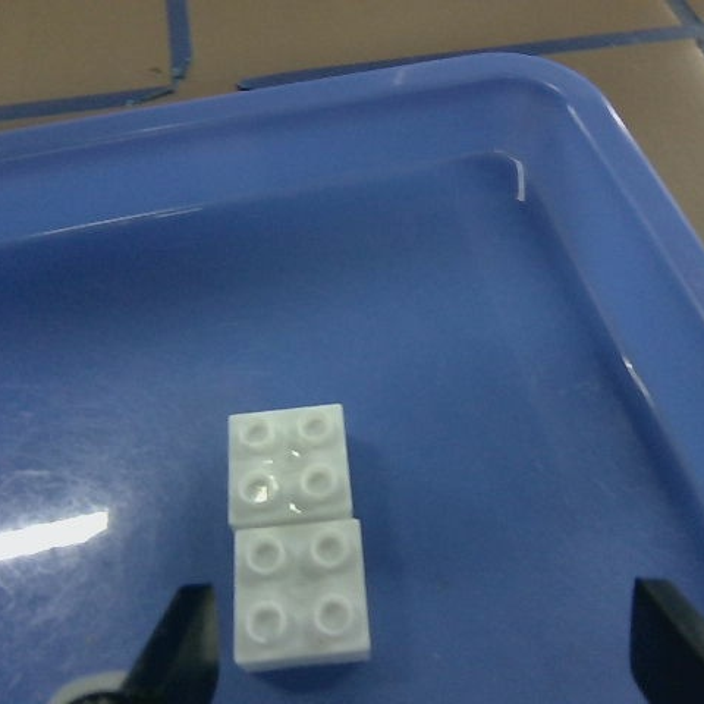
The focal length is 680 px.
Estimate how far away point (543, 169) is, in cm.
26.1
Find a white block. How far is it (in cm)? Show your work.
Location: (299, 609)
Edge pixels: (291, 526), (304, 663)
Apparent size = √((304 - 291)² + (663 - 526)²) = 138 px
Physical size ≈ 3.2 cm
Depth = focal length · physical size / apparent size = 680 · 3.2 / 138 = 15.8 cm
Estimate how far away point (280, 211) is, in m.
0.256
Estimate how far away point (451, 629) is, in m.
0.179
